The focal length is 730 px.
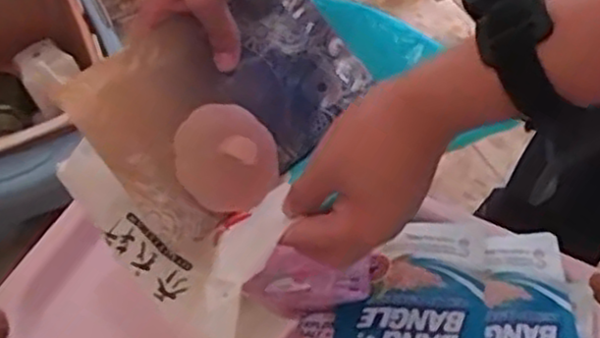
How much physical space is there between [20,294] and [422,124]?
355 mm

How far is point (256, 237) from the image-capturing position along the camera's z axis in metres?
0.454

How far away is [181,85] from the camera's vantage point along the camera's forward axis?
483 mm

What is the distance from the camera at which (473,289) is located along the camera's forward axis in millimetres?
557

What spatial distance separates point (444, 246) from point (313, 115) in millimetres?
161

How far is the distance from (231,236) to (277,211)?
0.119 ft

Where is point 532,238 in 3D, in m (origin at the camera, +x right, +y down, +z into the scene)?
(0.191, 0.057, 0.585)

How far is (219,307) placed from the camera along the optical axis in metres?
0.448

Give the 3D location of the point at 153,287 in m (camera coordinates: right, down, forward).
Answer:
(-0.099, 0.080, 0.495)

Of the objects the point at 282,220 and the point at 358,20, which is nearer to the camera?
the point at 282,220

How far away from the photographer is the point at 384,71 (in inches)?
20.62

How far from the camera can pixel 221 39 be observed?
487 millimetres

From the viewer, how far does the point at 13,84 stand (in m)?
1.047

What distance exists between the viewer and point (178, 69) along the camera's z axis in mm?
485

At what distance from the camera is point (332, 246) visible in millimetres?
415

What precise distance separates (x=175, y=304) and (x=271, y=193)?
0.100 m

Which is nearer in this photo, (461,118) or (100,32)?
(461,118)

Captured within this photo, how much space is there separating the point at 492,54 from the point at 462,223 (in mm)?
281

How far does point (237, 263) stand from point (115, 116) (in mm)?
121

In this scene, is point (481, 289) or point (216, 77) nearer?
point (216, 77)

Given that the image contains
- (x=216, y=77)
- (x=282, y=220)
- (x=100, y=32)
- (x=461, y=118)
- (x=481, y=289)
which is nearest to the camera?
(x=461, y=118)

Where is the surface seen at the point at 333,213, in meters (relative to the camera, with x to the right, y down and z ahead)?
(0.020, 0.026, 0.412)

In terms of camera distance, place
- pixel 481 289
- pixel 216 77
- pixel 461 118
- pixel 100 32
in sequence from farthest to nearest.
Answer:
pixel 100 32
pixel 481 289
pixel 216 77
pixel 461 118
